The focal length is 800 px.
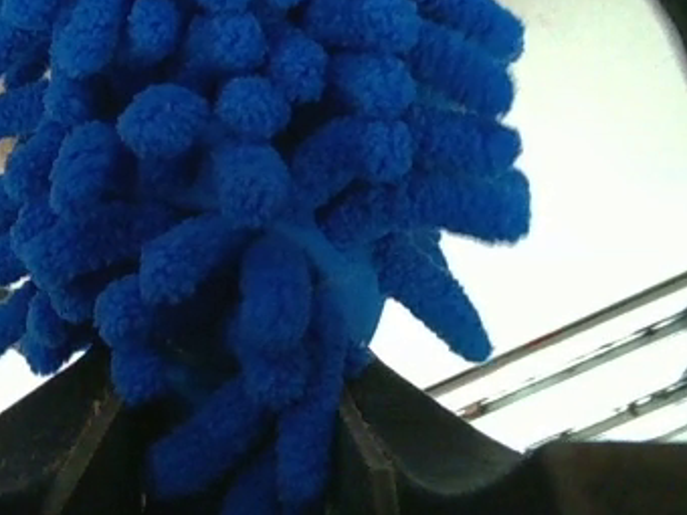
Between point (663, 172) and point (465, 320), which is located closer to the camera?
point (465, 320)

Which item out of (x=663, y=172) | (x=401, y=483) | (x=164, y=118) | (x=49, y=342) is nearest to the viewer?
(x=401, y=483)

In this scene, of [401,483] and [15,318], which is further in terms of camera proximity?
[15,318]

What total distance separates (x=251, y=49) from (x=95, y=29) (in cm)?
2.0

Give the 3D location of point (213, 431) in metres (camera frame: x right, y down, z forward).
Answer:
(-0.017, 0.022, 0.103)

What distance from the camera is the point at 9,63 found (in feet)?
0.37

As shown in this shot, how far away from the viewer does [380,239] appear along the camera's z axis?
115 millimetres

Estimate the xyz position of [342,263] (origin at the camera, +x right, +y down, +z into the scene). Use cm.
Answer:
(0.0, 0.1, 11.0)

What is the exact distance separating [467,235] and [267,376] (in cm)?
3.4

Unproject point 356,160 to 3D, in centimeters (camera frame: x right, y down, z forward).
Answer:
(0.1, -1.2, 10.1)

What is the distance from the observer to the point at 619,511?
0.04 m

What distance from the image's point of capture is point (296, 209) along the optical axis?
0.342 feet

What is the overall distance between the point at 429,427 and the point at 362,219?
31 mm

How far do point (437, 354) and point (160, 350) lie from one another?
0.30 m

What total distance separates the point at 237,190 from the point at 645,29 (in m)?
0.33

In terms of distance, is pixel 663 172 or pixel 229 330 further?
pixel 663 172

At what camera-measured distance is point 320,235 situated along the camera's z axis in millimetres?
107

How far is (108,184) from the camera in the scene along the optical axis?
10.1 cm

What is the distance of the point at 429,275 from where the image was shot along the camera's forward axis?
0.12 metres

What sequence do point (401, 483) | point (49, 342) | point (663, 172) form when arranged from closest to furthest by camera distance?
point (401, 483)
point (49, 342)
point (663, 172)

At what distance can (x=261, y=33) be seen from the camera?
9.9 cm

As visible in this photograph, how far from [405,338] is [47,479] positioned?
33.2 cm

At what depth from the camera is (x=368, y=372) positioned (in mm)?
106
